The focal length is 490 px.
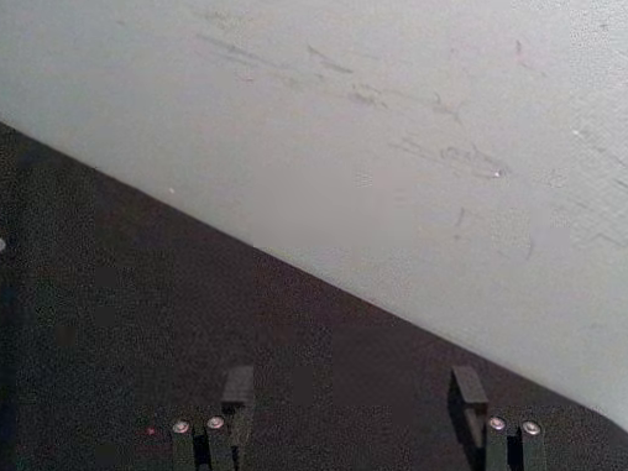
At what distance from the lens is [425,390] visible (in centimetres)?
36.3

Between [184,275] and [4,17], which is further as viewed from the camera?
[4,17]

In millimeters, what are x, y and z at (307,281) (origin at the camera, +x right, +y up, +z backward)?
(-6, -40, -429)

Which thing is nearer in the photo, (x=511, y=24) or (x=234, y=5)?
(x=511, y=24)

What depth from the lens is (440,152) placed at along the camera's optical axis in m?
0.383

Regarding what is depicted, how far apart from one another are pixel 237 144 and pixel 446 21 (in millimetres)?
200

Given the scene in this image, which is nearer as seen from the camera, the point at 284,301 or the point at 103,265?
the point at 103,265

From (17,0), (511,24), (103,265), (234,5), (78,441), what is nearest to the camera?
(78,441)

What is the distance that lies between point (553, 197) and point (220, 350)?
272mm

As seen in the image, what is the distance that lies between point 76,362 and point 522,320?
0.342 meters

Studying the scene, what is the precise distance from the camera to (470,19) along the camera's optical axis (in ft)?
1.120

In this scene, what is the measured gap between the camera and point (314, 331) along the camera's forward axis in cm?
37.8

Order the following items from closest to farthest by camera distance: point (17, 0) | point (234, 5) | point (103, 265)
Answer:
point (103, 265)
point (234, 5)
point (17, 0)

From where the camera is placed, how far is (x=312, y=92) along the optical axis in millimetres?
398

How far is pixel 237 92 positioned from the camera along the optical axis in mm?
418

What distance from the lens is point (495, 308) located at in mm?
416

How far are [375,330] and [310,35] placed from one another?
0.243m

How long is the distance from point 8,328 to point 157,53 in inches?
10.09

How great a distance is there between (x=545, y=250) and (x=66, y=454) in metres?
0.354

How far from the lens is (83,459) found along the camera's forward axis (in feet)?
0.824

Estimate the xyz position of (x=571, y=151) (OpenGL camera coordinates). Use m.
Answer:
(0.191, 0.062, -0.352)

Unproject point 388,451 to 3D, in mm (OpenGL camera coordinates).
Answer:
(48, -139, -311)

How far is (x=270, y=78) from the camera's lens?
0.404 metres
